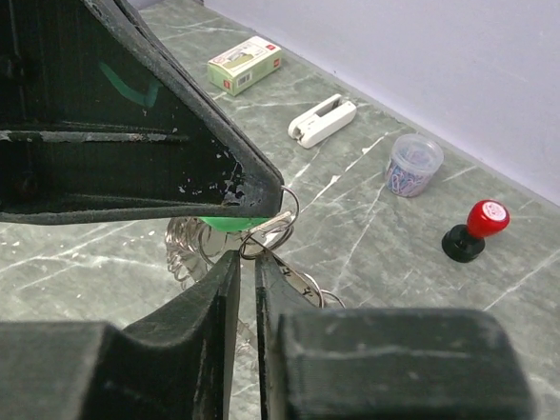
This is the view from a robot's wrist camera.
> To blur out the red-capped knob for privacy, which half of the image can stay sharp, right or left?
left
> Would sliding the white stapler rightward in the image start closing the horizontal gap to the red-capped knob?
yes
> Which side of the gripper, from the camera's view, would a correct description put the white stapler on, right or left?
right
